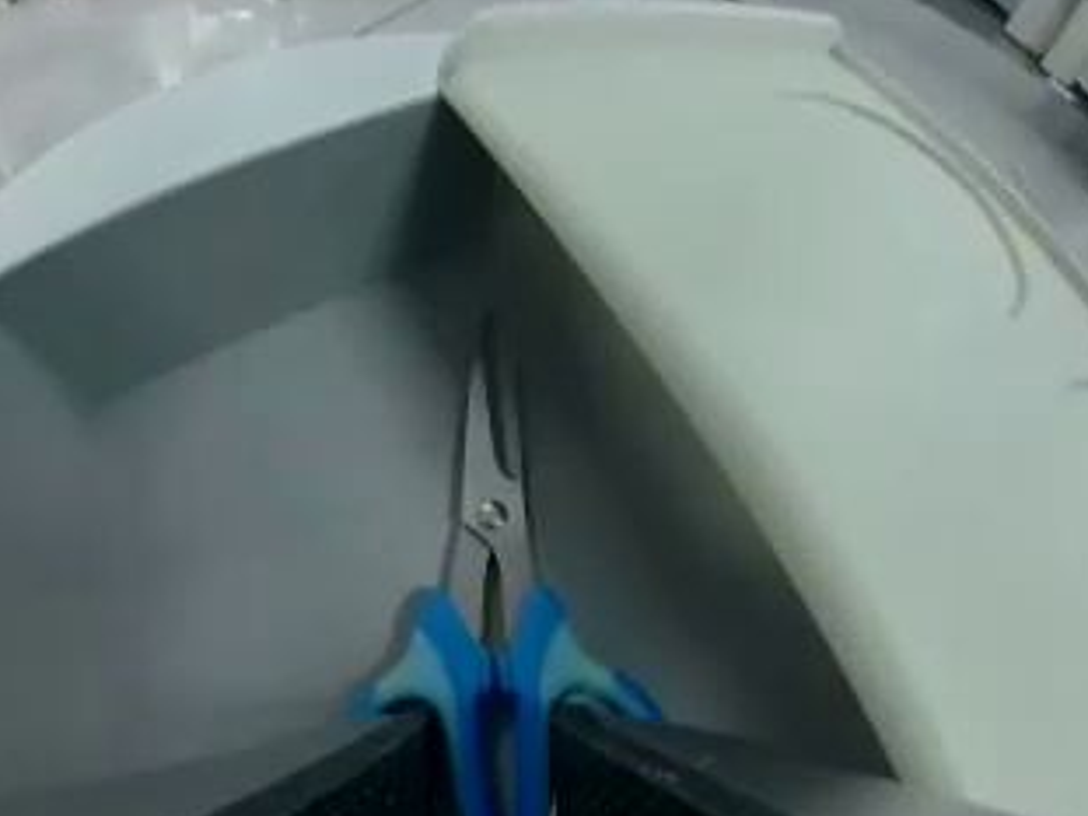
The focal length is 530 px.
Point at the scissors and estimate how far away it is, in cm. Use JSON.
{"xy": [488, 639], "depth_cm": 9.8}
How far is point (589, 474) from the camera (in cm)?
12.5
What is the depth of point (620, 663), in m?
0.108
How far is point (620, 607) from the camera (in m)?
0.113
